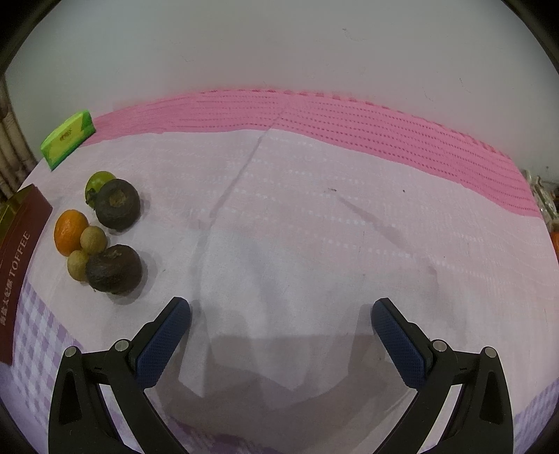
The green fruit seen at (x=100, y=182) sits 5.3 inches from the camera.
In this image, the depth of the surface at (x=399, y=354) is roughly 2.9 inches.
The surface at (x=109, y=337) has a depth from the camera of 3.8 inches.
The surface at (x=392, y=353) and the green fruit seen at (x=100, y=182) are 9.5 inches apart.
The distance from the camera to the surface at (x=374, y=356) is 3.8 inches.
